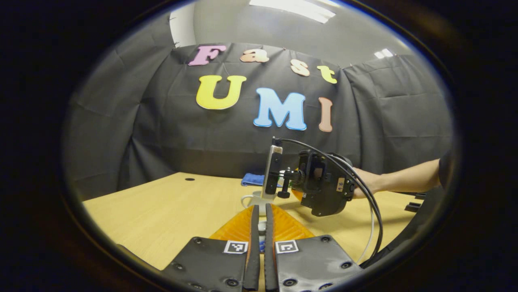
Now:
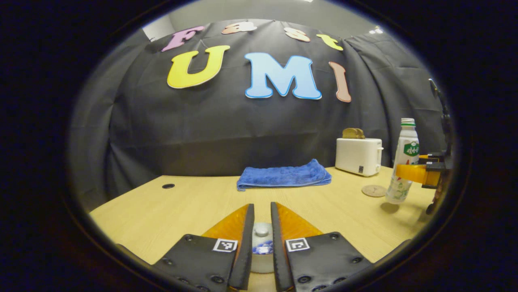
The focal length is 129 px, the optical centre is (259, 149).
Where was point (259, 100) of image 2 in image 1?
[261, 128]
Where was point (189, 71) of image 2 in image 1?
[214, 95]
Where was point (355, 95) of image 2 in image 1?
[336, 125]
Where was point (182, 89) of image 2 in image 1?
[208, 109]
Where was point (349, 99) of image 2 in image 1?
[329, 129]
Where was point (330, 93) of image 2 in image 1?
[314, 124]
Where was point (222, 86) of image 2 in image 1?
[238, 112]
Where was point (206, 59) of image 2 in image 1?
[228, 87]
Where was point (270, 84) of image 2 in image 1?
[271, 116]
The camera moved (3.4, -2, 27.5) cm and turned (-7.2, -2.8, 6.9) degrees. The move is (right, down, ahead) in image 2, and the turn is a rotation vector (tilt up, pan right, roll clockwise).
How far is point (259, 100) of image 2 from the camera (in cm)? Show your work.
Same point in image 1: (261, 128)
Lens distortion: too large to triangulate
Estimated depth ≈ 56.0 cm
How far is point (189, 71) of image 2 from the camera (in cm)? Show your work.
Same point in image 1: (214, 95)
Lens distortion: too large to triangulate
Estimated depth ≈ 49.7 cm
